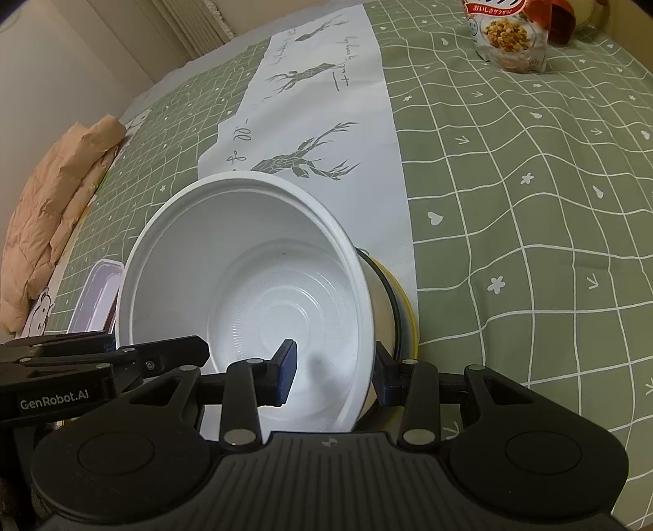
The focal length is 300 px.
Input: Is the spot at <294, 95> farther from the camera than the spot at <427, 214>, or is it the other way around?
Output: The spot at <294, 95>
Input: Give me the depth of the spot at <453, 173>.
Output: 27.4 cm
Input: I want the one farther from the camera, the spot at <467, 338> or the spot at <283, 197>.
Output: The spot at <467, 338>
